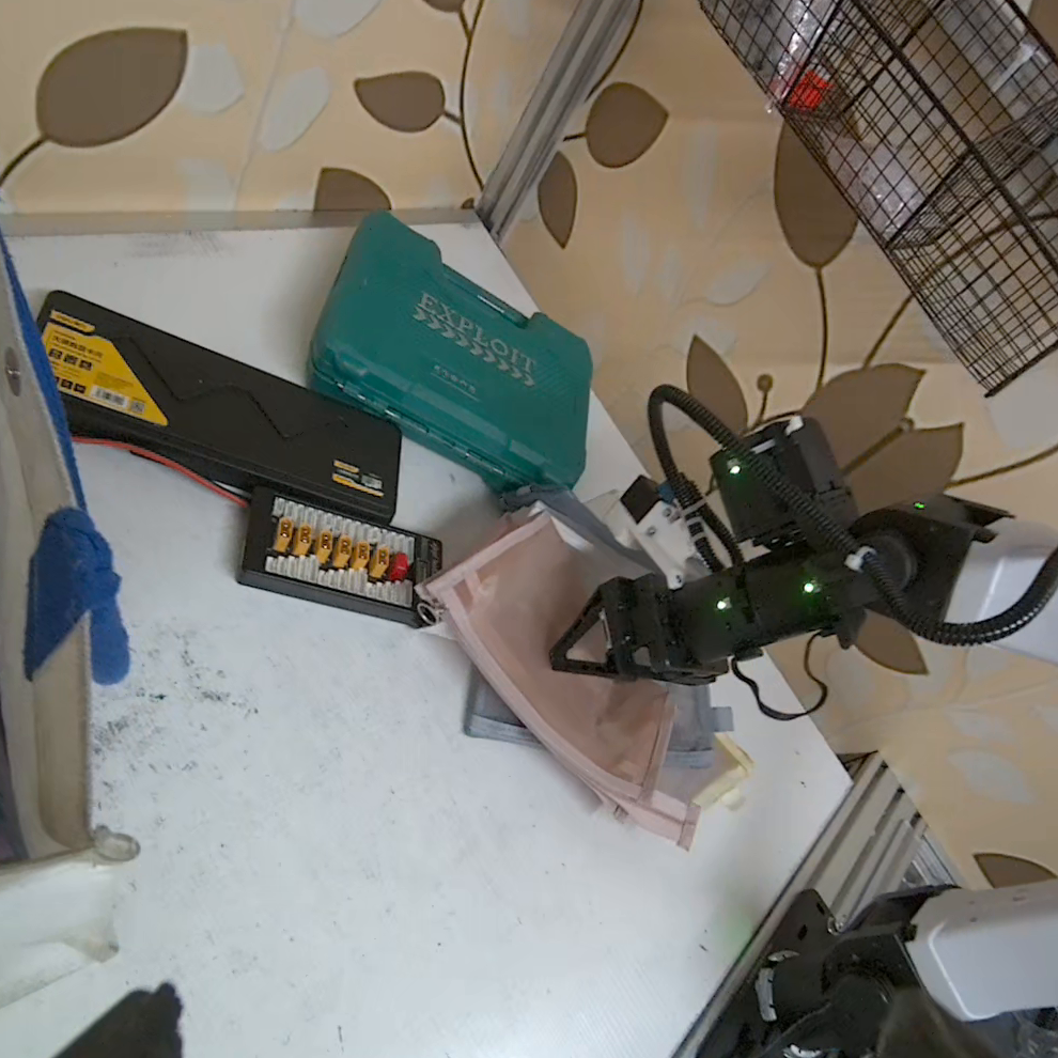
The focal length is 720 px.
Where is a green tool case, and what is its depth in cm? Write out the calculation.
Location: (480, 375)
Edges: (331, 290), (584, 432)
Size in the image = √((584 - 331)² + (432 - 290)²) = 290 px
True size ≈ 23.4 cm
Depth = focal length × true size / size in the image = 720 × 23.4 / 290 = 58.1 cm
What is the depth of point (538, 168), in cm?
78.7
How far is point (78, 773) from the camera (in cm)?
18.8
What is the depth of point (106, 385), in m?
0.456
